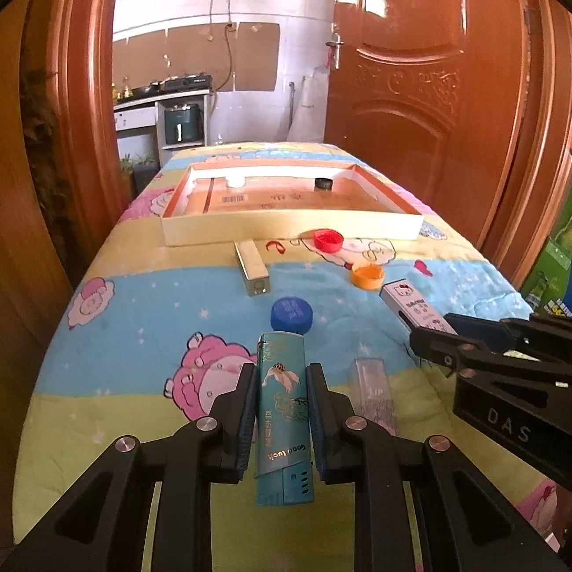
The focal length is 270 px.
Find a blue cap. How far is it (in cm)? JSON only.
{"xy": [292, 314], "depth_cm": 18.7}
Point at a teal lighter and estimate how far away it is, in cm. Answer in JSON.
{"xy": [284, 475], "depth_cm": 8.5}
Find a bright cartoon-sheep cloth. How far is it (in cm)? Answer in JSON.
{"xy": [157, 332], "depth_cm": 18.2}
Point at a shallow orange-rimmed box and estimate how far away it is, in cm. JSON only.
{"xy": [233, 199], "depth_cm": 35.2}
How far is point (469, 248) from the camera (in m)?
0.314
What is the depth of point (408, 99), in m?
0.611
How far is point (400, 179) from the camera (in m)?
0.792
